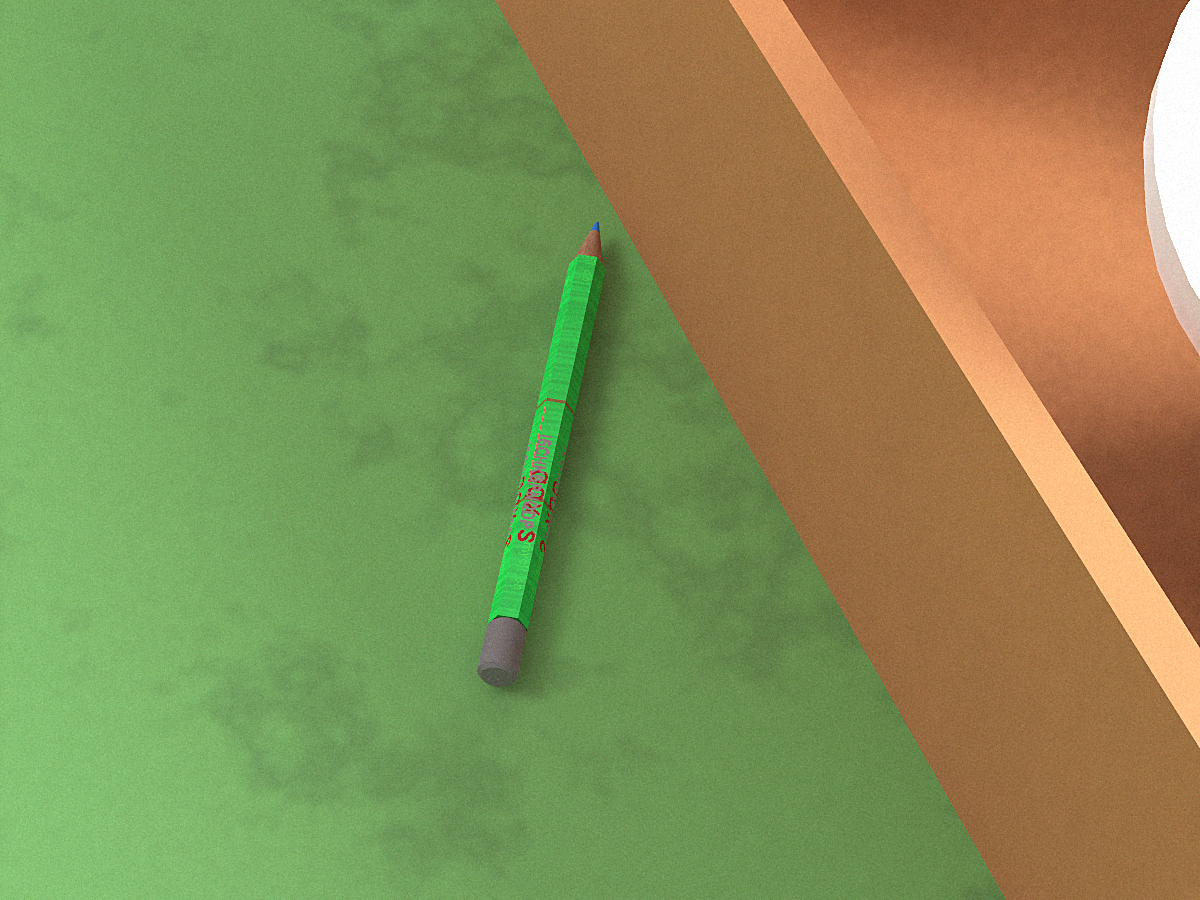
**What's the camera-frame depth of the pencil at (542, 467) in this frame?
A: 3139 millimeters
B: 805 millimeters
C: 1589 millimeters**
B

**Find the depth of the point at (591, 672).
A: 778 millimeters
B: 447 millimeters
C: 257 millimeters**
A

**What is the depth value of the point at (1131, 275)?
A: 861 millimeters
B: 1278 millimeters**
A

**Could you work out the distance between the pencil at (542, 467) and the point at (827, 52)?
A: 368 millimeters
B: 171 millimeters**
B

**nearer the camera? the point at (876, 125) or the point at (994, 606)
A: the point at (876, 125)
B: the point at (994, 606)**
B

